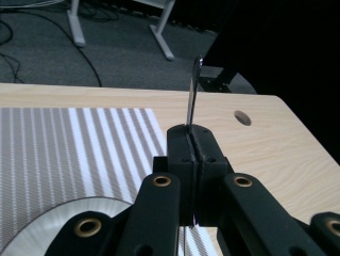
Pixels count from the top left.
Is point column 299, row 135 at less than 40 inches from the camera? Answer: yes
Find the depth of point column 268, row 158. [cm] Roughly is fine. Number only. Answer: 51
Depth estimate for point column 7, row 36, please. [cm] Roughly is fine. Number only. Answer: 139
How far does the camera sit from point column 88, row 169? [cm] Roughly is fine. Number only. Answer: 31
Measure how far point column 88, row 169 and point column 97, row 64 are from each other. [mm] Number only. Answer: 1422
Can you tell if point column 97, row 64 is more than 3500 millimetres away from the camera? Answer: no
